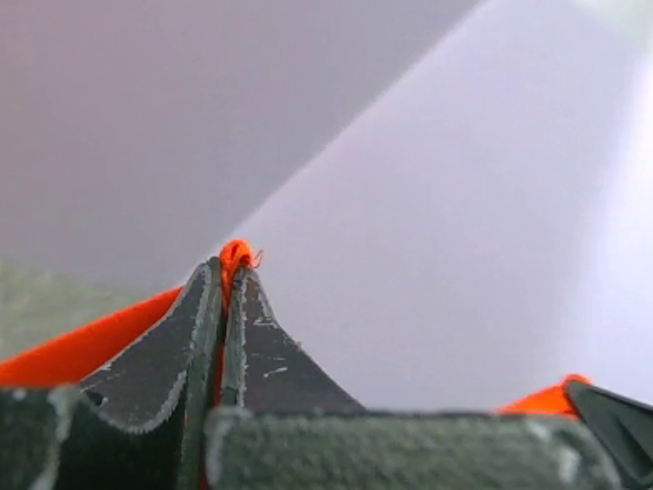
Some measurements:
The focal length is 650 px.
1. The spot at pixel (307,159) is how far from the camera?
1128 mm
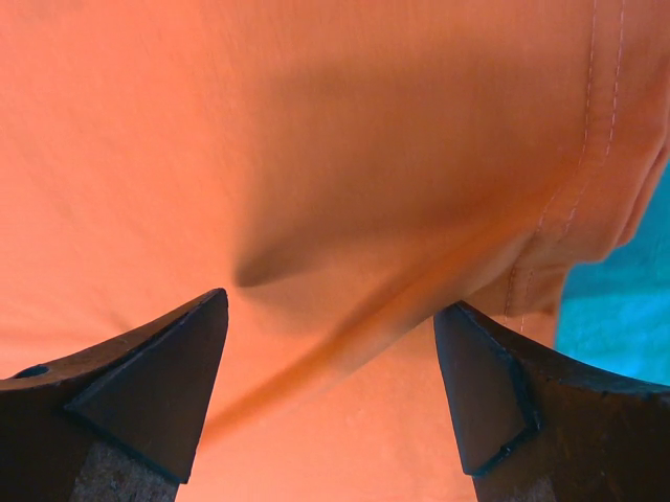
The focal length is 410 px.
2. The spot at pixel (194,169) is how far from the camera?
135 mm
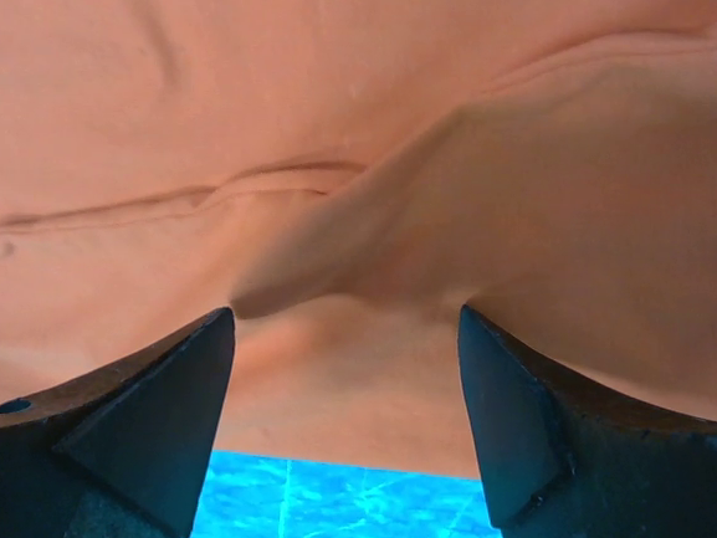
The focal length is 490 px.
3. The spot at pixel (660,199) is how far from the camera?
115 mm
